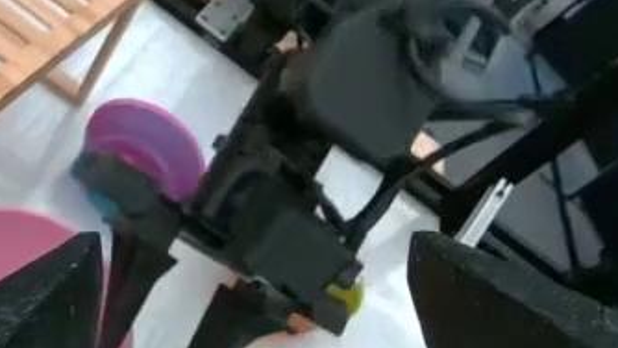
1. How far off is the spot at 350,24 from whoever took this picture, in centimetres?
around 28.5 cm
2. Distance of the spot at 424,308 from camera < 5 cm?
no
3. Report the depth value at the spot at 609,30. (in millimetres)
around 4600 mm
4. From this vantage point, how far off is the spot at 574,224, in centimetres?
around 313.7 cm
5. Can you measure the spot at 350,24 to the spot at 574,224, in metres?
around 3.122 m
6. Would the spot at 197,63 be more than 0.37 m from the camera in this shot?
yes
